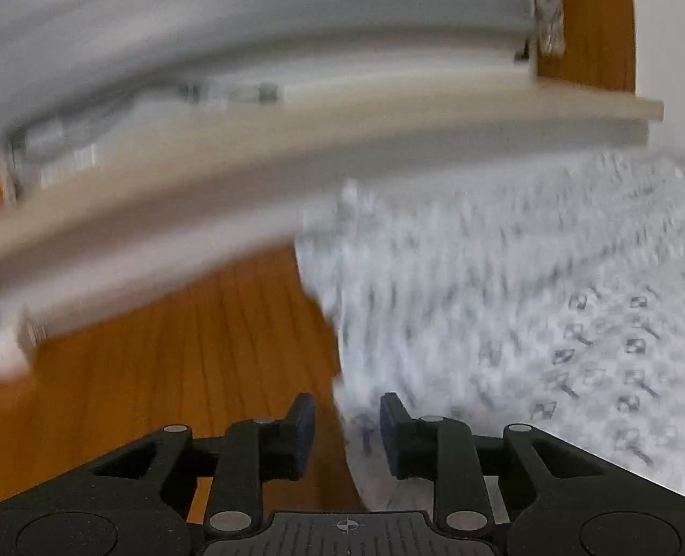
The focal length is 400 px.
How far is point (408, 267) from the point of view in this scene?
0.887 feet

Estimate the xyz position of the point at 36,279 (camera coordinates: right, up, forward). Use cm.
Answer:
(-27.7, 0.4, 29.0)

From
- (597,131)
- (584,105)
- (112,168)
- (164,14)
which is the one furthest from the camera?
(597,131)

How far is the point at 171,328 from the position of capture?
260 millimetres

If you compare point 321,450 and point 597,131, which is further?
point 597,131

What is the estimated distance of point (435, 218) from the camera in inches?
11.96

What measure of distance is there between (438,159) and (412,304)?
0.198 metres

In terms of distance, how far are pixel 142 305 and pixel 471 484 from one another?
287 millimetres

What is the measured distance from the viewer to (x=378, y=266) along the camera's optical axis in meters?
0.279

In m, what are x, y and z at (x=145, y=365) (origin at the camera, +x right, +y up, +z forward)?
(-0.126, -0.054, 0.233)

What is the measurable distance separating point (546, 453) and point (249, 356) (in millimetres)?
181

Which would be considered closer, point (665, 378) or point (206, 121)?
point (665, 378)

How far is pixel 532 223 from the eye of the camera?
0.982 feet

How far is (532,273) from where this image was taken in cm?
24.3

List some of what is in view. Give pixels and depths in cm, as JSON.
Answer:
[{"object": "shirt", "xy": [554, 314], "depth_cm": 20.7}]

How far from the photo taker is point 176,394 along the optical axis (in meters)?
0.209

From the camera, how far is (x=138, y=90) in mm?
302

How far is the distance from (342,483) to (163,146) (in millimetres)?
247
